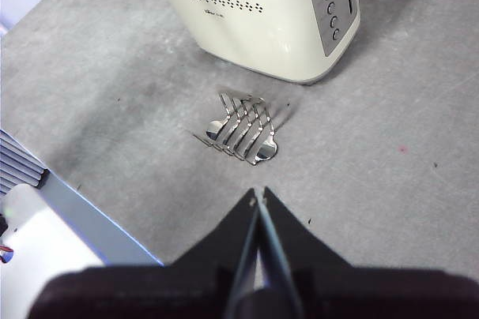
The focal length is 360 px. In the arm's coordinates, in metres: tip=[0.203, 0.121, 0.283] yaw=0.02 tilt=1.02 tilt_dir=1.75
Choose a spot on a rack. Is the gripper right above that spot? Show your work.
Rack: pixel (241, 129)
Where the gripper would land: below the image
Offset right in the image ≈ -0.094 m
Offset up in the image ≈ 0.239 m
Image right, in the arm's axes = (cos(yaw), sin(yaw)) = (cos(0.02), sin(0.02)) = (1.000, 0.020)
Image up, in the arm's axes = (-sin(yaw), cos(yaw)) = (-0.020, 1.000)
Move = offset right × image right + offset up × image up = -0.094 × (1.000, 0.020) + 0.239 × (-0.020, 1.000) = (-0.099, 0.237) m
New position = tip + move = (0.203, 0.121) + (-0.099, 0.237) = (0.104, 0.358) m
Length of the move = √((-0.099)² + 0.237²) = 0.257 m
Lined up (within 0.02 m)? 0.257 ≥ 0.02, so no
